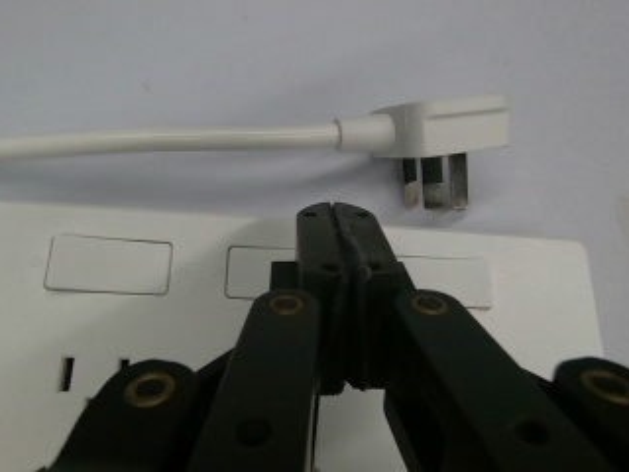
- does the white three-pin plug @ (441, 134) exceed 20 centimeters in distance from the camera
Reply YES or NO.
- NO
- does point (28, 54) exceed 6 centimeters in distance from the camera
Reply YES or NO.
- YES
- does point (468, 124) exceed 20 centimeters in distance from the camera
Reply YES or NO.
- NO
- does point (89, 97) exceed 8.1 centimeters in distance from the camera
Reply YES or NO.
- YES
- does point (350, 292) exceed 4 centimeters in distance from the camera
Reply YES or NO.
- YES
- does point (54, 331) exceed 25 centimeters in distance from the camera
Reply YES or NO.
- NO
